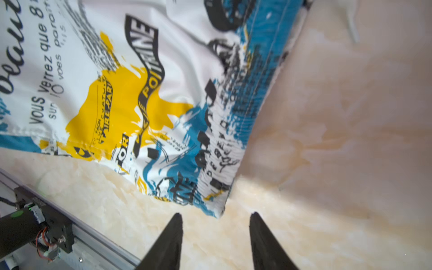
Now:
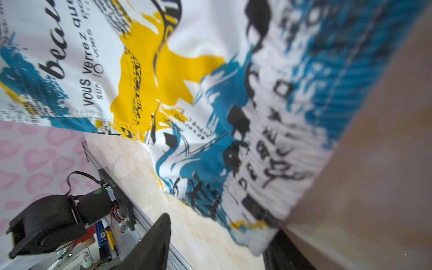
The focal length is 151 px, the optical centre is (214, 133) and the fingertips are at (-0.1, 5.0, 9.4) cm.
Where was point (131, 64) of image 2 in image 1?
[102, 90]
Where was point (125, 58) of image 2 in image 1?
[96, 84]
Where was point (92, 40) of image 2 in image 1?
[59, 64]
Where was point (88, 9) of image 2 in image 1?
[64, 40]
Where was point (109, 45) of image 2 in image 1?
[81, 72]
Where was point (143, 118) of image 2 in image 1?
[110, 137]
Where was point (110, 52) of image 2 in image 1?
[79, 78]
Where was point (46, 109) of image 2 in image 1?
out of view
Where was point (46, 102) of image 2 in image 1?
out of view
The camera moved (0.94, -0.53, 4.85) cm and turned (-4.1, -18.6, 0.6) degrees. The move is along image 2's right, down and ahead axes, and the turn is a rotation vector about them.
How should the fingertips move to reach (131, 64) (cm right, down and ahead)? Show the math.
In image 1: (102, 90)
Lens distortion: small
With the camera's turn undone = (102, 90) rotated by (4.1, 18.6, -0.6) degrees = (163, 87)
Parallax in x = 163 - 131 = 32 px
Pixels from centre = 163 - 214 = -51 px
Depth = (focal length * move right - pixels from centre * move ahead) / parallax = (151 * 0.94 - (-51) * 4.85) / 32 = (141.94 - (-247.35)) / 32 = 389.29 / 32 = 12.2 cm
Right of the camera: about -6.7 cm
Down from the camera: about -5.2 cm
Offset = (right, down, depth) - fingertips = (-6.7, -5.2, 12.2) - (-0.1, 5.0, 9.4) = (-6.6, -10.2, 2.8) cm
Between the fingers? no
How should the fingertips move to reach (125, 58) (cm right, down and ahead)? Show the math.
In image 1: (96, 84)
Lens distortion: small
With the camera's turn undone = (96, 84) rotated by (4.1, 18.6, -0.6) degrees = (159, 82)
Parallax in x = 159 - 125 = 34 px
Pixels from centre = 159 - 214 = -55 px
Depth = (focal length * move right - pixels from centre * move ahead) / parallax = (151 * 0.94 - (-55) * 4.85) / 34 = (141.94 - (-266.75)) / 34 = 408.69 / 34 = 12.0 cm
Right of the camera: about -7.1 cm
Down from the camera: about -5.6 cm
Offset = (right, down, depth) - fingertips = (-7.1, -5.6, 12.0) - (-0.1, 5.0, 9.4) = (-7.0, -10.6, 2.6) cm
Between the fingers? no
